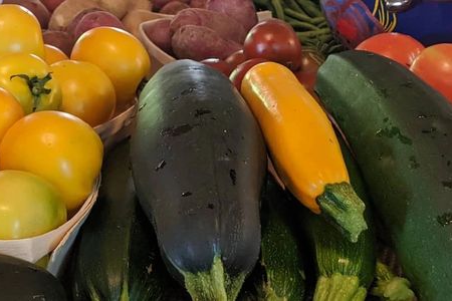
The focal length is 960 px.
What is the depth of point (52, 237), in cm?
67.7
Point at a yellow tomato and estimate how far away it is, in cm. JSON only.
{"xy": [55, 153], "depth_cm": 71.2}
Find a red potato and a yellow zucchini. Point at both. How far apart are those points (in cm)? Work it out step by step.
Red potato: pixel (210, 22), depth ≈ 110.6 cm
Yellow zucchini: pixel (303, 146), depth ≈ 70.5 cm
Gap across the image ≈ 16.9 cm
Depth gap = 110.6 - 70.5 = 40.1 cm
Distance = √(gap across the image² + depth gap²) = √(16.9² + 40.1²) = 43.5 cm
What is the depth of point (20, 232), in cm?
66.7
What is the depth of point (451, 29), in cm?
97.8
